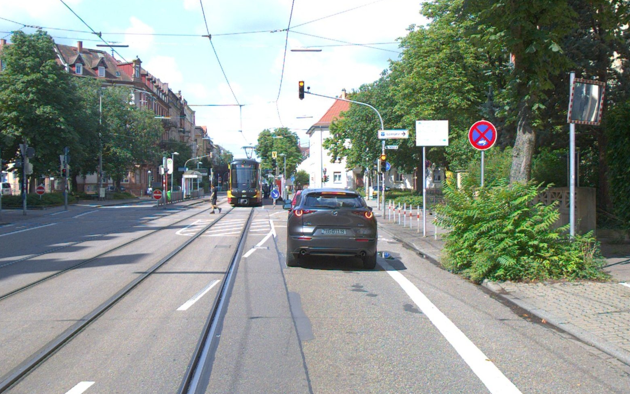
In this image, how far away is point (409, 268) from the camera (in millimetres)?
13323

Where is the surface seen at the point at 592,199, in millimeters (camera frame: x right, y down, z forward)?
(7172, 48, 16995)

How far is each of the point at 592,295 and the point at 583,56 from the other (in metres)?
8.98

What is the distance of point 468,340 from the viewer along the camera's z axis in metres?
7.04

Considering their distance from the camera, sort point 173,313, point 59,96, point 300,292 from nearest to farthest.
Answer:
point 173,313, point 300,292, point 59,96

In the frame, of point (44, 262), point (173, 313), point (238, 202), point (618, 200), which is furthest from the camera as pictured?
point (238, 202)

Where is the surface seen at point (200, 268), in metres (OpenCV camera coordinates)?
(-2.15, 1.28, 12.25)

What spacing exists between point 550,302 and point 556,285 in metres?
1.49

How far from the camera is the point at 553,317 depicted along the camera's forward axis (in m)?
8.45

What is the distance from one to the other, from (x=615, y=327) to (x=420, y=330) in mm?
2361

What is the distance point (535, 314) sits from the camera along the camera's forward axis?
8861 mm

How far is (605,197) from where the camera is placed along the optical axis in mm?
17830

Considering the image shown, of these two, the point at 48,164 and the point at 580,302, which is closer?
the point at 580,302

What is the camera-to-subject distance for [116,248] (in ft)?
53.8

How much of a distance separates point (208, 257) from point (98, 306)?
18.8ft

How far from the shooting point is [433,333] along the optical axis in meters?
7.20

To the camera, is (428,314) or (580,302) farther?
(580,302)

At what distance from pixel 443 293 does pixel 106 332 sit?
5251 millimetres

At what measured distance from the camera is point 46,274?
11574mm

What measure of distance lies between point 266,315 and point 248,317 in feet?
0.87

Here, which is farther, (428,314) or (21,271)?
(21,271)

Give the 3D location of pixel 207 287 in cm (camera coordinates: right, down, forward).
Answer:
(-163, 131, 991)

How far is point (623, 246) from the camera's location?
1482 cm
